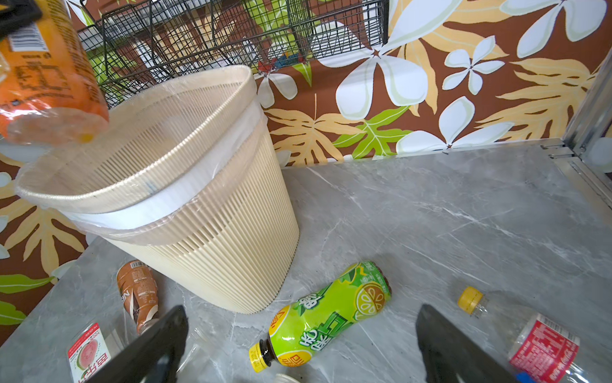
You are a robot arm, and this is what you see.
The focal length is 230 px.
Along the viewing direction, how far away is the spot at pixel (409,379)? around 0.287 m
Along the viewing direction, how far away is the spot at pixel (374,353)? around 0.313 m
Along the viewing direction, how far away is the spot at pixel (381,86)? around 0.482 m
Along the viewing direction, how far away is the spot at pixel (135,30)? around 0.453 m
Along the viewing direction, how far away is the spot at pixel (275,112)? around 0.563 m
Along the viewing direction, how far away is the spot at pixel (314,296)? around 0.320 m
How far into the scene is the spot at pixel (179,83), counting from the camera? around 0.364 m
